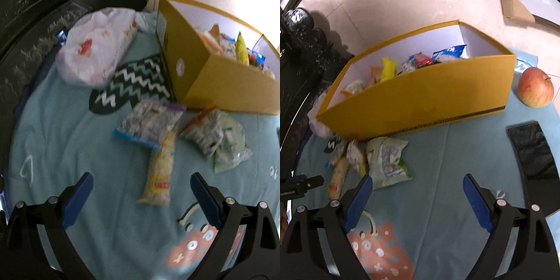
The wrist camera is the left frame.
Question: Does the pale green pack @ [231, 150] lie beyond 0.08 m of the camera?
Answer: Yes.

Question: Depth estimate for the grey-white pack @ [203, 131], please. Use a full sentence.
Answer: The grey-white pack @ [203, 131] appears at a camera distance of 0.160 m.

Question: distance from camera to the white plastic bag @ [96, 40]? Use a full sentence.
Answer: The white plastic bag @ [96, 40] lies at roughly 0.156 m from the camera.

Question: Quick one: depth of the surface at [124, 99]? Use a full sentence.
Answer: The distance between the camera and the surface at [124, 99] comes out to 0.194 m.

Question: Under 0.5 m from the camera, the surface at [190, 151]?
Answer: Yes.

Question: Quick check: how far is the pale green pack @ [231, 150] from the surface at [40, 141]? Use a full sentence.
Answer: The vector from the pale green pack @ [231, 150] to the surface at [40, 141] has a length of 0.289 m.

